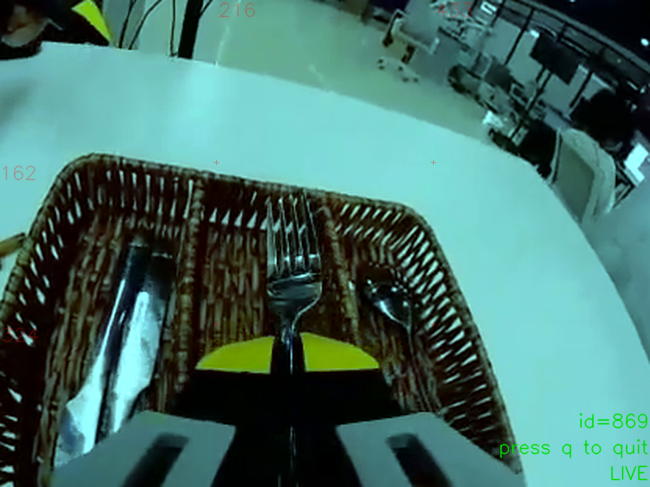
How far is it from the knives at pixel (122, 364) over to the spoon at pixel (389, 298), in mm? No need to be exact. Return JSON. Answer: {"estimate_mm": 175}
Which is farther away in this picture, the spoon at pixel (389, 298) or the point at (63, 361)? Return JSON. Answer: {"estimate": "spoon at pixel (389, 298)"}
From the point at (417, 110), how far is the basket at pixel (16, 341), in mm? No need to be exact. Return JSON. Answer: {"estimate_mm": 3512}
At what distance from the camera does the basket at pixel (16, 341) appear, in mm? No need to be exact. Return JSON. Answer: {"estimate_mm": 97}
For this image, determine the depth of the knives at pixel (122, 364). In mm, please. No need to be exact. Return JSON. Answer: {"estimate_mm": 140}
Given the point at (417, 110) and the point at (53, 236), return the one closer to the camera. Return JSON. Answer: {"estimate": "point at (53, 236)"}
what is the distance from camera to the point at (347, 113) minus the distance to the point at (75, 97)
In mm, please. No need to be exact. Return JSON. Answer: {"estimate_mm": 195}
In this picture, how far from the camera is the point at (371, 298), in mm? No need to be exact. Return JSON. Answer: {"estimate_mm": 229}
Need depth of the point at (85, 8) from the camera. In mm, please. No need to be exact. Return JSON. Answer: {"estimate_mm": 154}
